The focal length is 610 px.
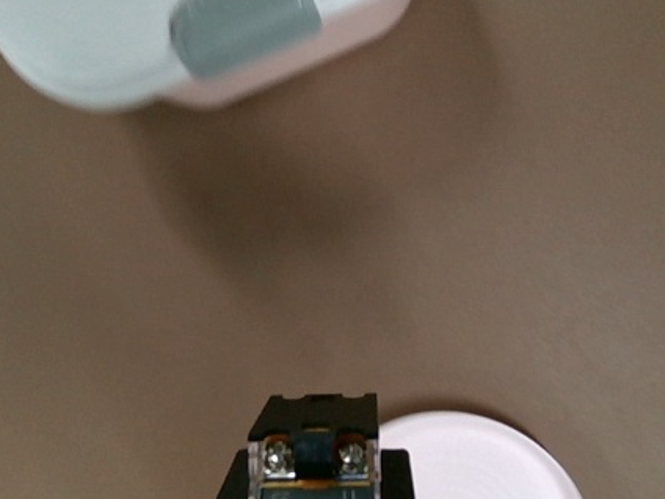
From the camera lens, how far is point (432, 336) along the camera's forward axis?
0.412m

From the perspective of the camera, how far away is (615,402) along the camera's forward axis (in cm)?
39.4

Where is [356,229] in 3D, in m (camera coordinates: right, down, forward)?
(0.017, -0.013, 0.419)

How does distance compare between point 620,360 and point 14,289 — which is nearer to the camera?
point 620,360

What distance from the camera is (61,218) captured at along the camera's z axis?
0.453 metres

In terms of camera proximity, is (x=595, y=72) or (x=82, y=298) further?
(x=82, y=298)

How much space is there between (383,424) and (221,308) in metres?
0.140

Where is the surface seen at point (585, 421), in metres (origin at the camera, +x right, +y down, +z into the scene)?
(0.171, 0.116, 0.397)

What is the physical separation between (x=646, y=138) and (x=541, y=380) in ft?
0.570

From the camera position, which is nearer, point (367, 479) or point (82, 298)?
point (367, 479)

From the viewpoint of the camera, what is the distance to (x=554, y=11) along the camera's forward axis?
0.394m

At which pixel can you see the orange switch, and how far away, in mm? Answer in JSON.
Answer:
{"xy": [312, 479], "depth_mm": 125}

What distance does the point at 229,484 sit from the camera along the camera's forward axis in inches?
5.53

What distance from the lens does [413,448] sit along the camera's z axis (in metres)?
0.407

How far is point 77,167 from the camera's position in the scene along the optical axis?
44.9 cm

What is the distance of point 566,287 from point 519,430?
0.102 metres

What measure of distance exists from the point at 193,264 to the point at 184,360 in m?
0.069

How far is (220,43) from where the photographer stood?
0.877ft
